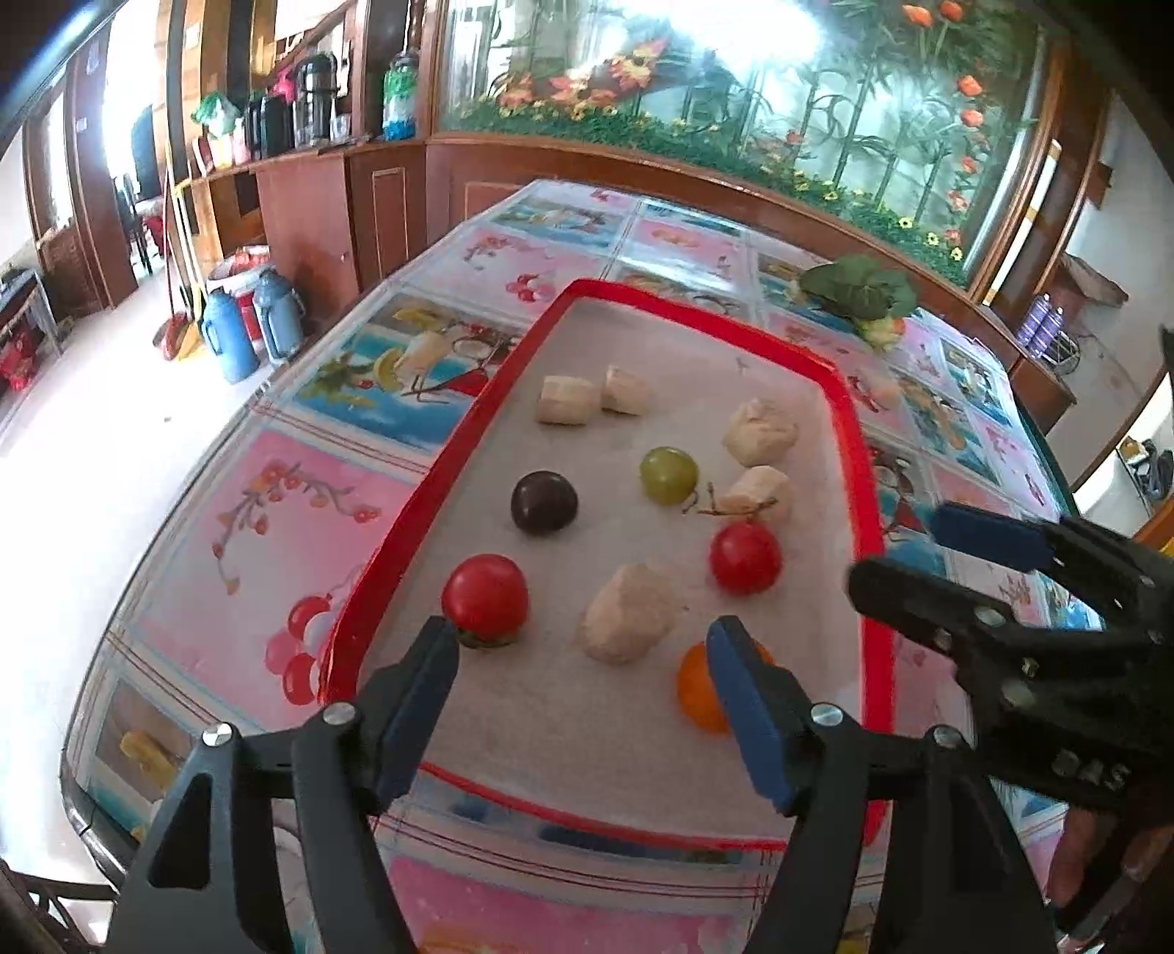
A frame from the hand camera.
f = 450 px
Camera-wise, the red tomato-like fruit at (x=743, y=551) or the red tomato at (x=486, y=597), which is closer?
The red tomato
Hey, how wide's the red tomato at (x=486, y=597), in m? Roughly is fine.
0.03 m
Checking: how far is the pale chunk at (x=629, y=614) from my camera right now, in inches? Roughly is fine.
5 in
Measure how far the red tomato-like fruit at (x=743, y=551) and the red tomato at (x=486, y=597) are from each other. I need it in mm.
100 mm
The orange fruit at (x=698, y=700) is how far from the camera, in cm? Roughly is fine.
13 cm
